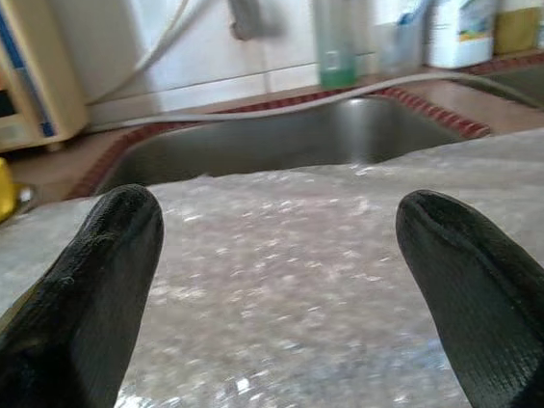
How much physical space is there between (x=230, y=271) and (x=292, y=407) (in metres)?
0.07

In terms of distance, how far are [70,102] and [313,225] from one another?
0.48 meters

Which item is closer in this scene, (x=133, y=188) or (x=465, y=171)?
(x=133, y=188)

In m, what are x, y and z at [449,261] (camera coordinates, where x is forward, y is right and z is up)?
(0.082, 0.037, -0.012)

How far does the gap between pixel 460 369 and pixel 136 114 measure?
0.68 metres

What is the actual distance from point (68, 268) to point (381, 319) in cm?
14.5

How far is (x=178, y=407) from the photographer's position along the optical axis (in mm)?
163

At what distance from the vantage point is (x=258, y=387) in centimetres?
16.4

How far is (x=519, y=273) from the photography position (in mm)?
67

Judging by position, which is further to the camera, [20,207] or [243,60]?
[243,60]

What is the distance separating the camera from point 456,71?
61.7 cm

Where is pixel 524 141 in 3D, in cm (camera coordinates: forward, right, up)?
(29.6, 19.0, 4.7)

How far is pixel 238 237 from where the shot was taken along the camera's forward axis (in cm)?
23.4

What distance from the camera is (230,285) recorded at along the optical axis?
0.20 meters

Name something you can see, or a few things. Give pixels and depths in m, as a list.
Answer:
- wrap [278,287]: 0.195 m

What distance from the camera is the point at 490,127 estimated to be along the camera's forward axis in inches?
15.54

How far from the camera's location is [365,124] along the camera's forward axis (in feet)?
2.00
